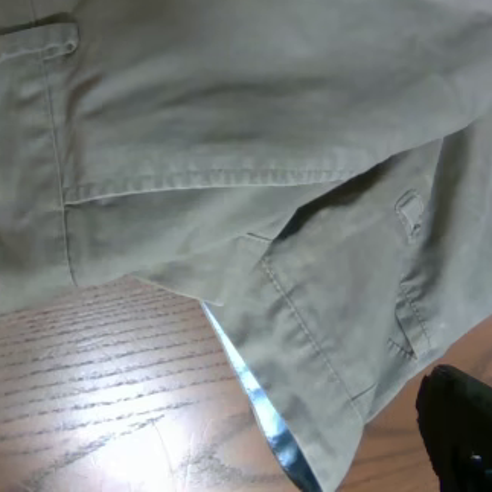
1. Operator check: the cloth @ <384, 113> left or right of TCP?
right
